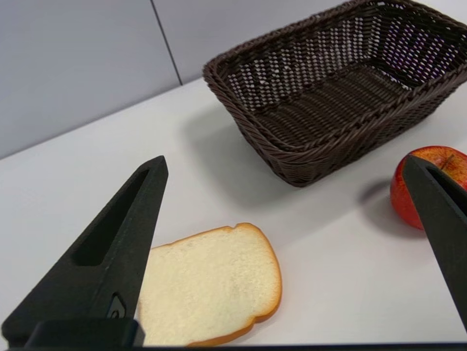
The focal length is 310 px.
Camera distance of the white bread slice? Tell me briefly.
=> Along the camera's viewing axis, the white bread slice is 288 millimeters out.
